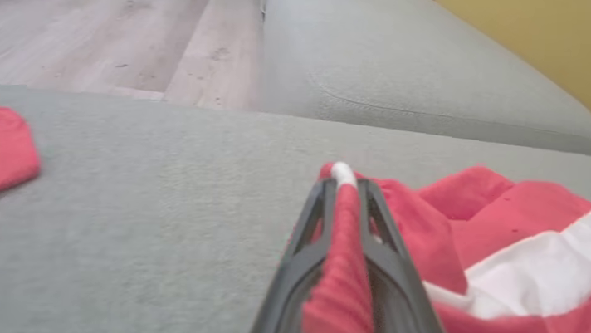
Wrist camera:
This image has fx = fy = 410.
Q1. If I'm looking through this camera, how far away is point (x=529, y=61)? Answer in a sentence.
A1. Point (x=529, y=61) sits about 0.921 m away.

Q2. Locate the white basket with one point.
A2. This photo doesn't show any white basket.

Q3. how far away is point (x=269, y=179) from point (x=56, y=42)
Tell me briefly.
A3. About 1.333 m apart.

